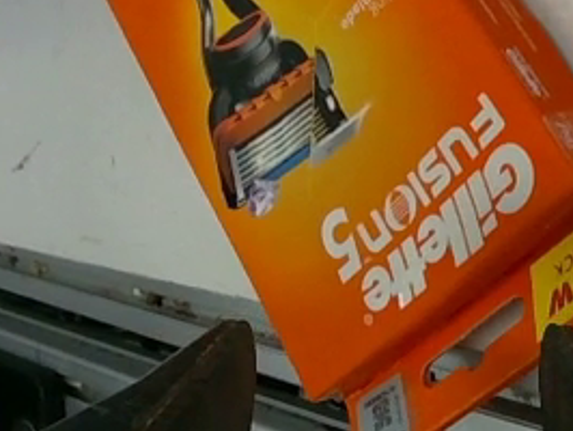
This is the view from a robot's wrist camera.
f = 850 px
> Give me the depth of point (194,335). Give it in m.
0.317
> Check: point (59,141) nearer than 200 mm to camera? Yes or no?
No
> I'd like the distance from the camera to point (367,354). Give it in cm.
20.4
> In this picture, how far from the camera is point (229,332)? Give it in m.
0.141
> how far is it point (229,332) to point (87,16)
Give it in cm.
22.3
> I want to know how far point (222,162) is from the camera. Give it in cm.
23.9
